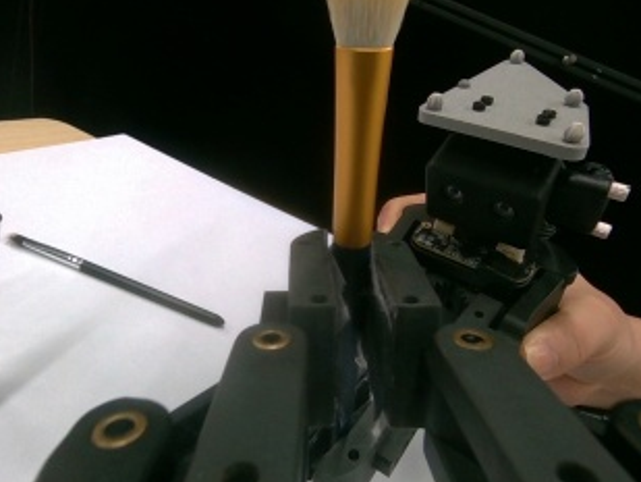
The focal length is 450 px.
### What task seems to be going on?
Handling brushes with a gripper

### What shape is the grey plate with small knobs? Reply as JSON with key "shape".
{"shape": "triangular"}

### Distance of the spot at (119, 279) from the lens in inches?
11.6 in.

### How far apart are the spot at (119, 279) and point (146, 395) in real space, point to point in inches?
3.7 in.

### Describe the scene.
Black gripper jaws hold a brush with a gold ferrule and pale bristles upright. A slim dark brush lies on a white surface to the left, and a hand is visible on the right beside a black device topped with a grey plate. The background is mostly black.

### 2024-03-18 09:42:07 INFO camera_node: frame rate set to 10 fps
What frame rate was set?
10 fps

